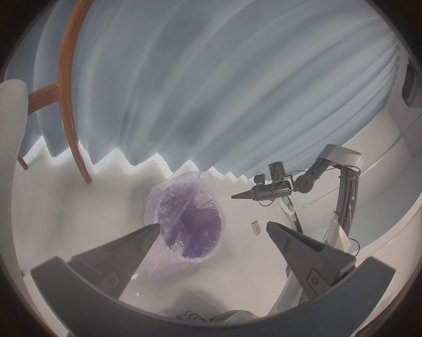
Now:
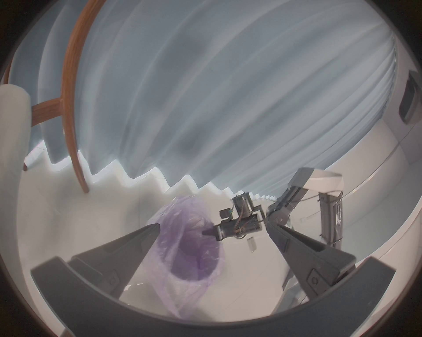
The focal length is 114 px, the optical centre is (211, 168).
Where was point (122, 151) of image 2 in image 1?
[123, 139]
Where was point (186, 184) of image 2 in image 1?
[188, 170]
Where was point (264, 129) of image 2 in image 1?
[266, 110]
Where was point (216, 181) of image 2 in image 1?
[219, 166]
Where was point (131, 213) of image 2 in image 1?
[135, 201]
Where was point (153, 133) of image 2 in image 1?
[153, 117]
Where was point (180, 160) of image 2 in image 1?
[182, 144]
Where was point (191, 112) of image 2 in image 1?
[191, 94]
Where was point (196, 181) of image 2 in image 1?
[198, 166]
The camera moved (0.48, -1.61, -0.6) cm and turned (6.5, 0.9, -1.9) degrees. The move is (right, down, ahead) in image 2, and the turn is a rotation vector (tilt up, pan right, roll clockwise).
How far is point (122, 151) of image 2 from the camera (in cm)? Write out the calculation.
In image 1: (123, 139)
Lens distortion: too large to triangulate
Depth by eye ≈ 39.0 cm
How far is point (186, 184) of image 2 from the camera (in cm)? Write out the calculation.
In image 1: (188, 170)
Lens distortion: small
Corrected for the turn = (188, 170) rotated by (-6.5, -0.9, 1.9) degrees = (186, 182)
Parallax in y = 182 - 184 = -2 px, too small to triangulate
Depth by eye ≈ 71.5 cm
